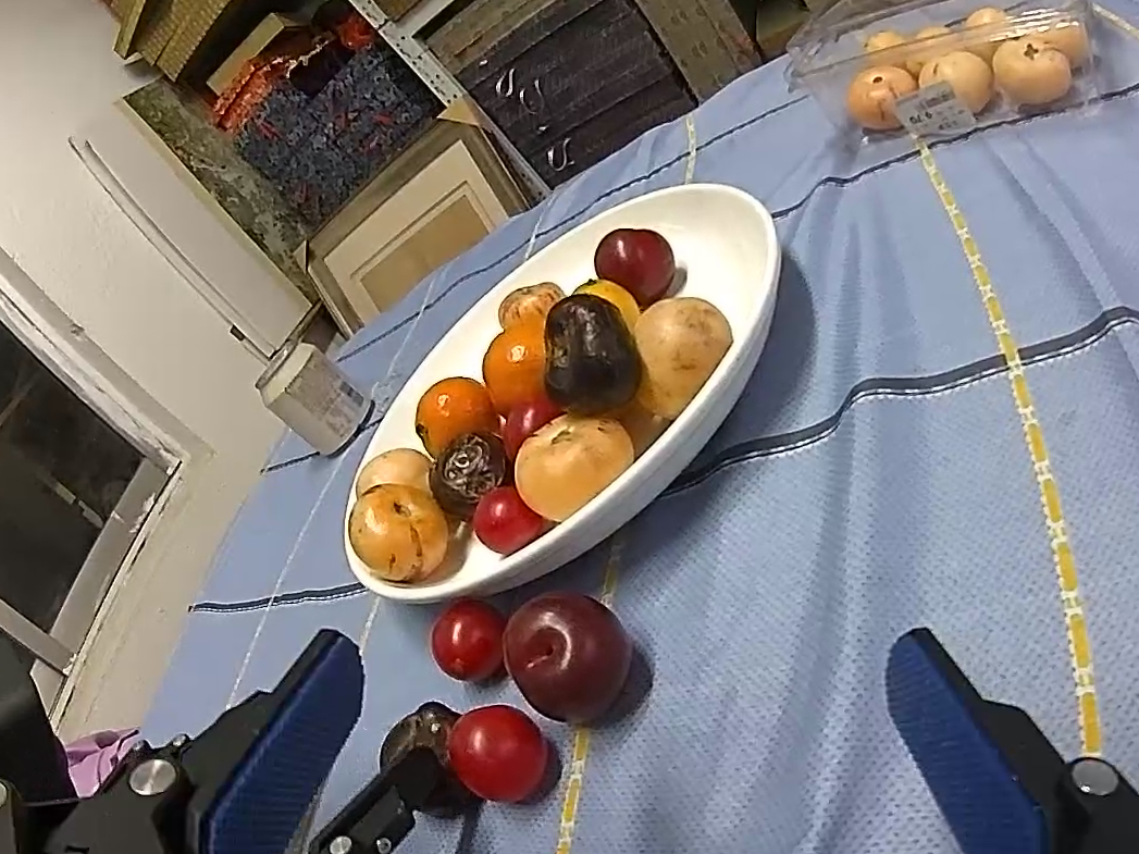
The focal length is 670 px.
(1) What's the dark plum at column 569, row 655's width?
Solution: I'd estimate 4cm.
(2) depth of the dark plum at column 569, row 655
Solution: That's 18cm.
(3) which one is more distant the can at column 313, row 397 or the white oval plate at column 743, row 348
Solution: The more distant is the can.
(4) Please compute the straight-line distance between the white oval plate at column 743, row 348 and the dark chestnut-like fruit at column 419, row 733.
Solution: Approximately 18cm.
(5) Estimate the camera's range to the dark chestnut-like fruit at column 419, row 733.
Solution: Depth: 22cm.
